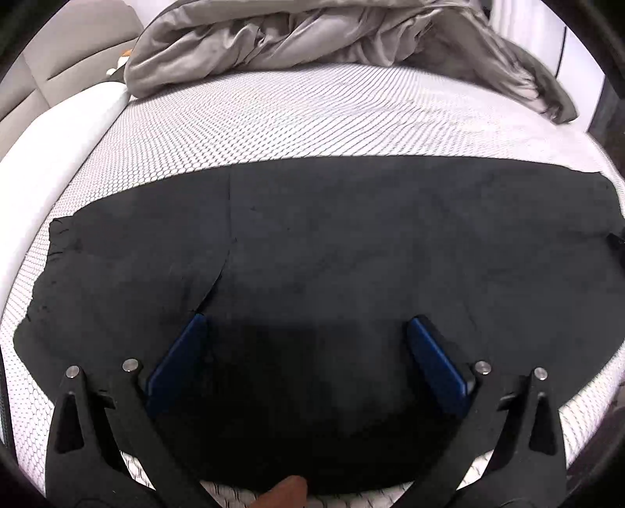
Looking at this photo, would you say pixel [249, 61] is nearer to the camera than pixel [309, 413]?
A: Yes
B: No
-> B
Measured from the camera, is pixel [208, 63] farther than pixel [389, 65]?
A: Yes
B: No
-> B
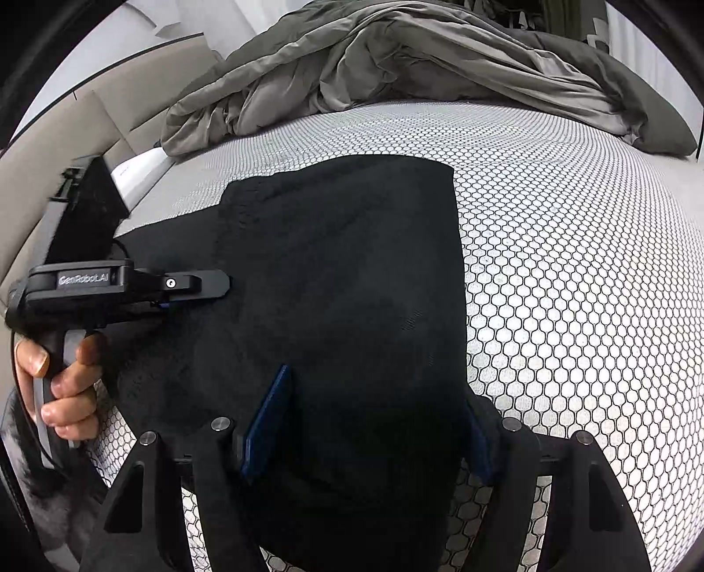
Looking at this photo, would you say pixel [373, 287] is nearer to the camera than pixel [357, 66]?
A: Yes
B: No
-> A
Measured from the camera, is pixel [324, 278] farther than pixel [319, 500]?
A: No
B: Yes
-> B
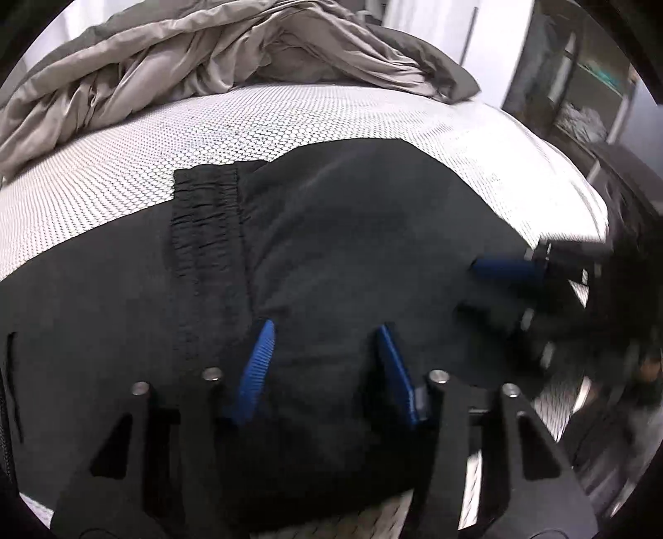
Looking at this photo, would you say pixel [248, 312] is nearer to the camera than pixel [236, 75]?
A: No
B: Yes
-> B
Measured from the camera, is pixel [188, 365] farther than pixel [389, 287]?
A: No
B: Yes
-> A
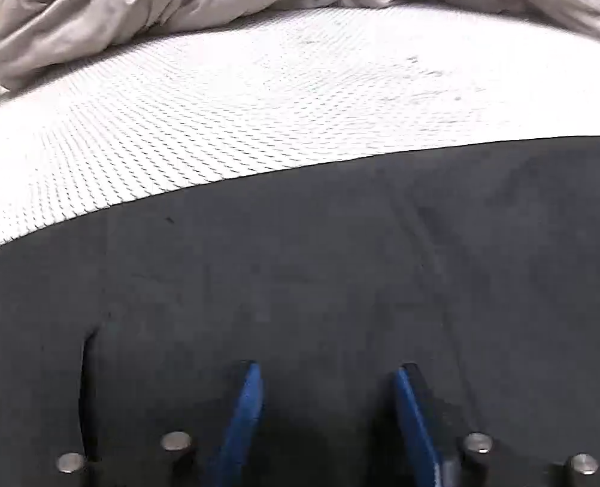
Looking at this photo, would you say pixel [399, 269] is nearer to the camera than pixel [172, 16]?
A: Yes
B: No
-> A
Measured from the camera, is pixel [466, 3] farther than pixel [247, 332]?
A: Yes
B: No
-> A
